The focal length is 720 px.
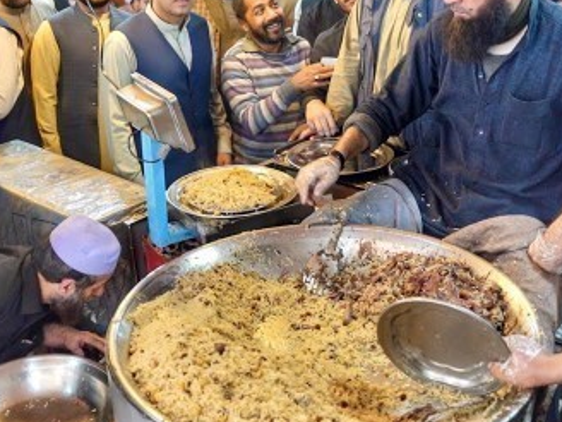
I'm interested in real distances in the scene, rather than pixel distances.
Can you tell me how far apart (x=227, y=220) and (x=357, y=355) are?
728 mm

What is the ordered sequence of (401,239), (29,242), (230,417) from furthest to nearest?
(29,242) → (401,239) → (230,417)

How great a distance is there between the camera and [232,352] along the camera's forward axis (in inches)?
64.2

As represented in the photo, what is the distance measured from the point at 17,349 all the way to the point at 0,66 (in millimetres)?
1491

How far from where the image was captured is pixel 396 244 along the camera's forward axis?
6.62 feet

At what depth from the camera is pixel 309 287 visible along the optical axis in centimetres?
196

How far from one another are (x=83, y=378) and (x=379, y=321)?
990 millimetres

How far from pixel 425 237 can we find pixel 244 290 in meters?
0.53

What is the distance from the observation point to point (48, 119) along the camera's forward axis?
3.76 metres

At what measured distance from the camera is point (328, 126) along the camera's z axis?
299cm

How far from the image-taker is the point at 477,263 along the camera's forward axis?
73.9 inches

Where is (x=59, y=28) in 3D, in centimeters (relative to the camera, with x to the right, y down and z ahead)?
(-111, -92, 368)

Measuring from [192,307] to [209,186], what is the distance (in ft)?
2.54

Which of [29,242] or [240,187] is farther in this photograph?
[29,242]

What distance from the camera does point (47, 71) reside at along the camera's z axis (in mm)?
3674

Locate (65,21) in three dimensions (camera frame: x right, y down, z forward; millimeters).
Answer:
(-1086, -960, 3707)

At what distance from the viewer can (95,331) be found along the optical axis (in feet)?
8.86

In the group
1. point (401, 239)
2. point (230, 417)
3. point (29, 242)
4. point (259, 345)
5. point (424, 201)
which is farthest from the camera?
point (29, 242)

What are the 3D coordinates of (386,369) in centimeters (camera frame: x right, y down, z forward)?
(24, 36, 163)

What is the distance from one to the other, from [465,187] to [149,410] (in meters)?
1.29

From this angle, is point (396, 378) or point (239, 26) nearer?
point (396, 378)

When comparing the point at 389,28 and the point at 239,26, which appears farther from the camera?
the point at 239,26

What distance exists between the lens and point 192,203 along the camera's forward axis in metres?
2.38
